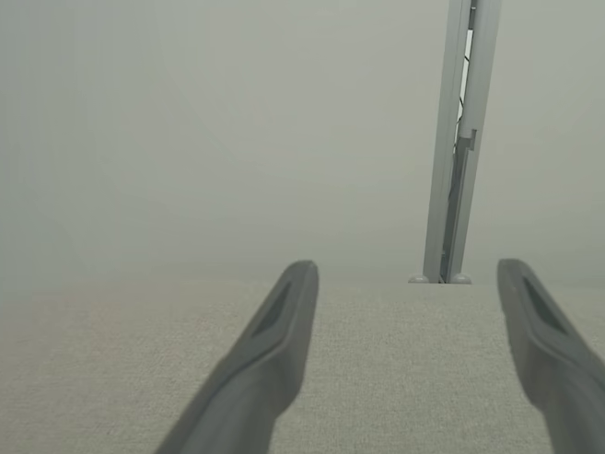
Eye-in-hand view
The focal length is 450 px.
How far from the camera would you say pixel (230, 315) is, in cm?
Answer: 43.1cm
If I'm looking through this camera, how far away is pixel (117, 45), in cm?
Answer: 71.5cm
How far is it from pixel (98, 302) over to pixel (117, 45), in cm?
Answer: 41.1cm
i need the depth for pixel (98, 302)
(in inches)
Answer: 18.6in
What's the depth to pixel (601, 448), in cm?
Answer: 5.2cm
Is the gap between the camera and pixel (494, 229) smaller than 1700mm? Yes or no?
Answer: Yes
